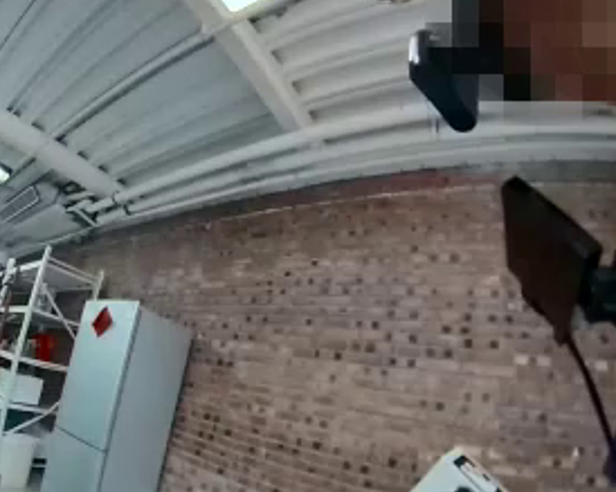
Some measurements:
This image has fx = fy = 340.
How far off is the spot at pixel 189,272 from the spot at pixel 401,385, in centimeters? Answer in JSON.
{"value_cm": 161.7}
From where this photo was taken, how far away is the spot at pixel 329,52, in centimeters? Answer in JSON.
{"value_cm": 187.6}
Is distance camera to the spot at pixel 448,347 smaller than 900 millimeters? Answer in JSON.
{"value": false}
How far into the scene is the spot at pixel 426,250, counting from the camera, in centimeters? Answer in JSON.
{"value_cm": 186.7}
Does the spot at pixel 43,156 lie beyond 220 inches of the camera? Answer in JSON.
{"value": false}
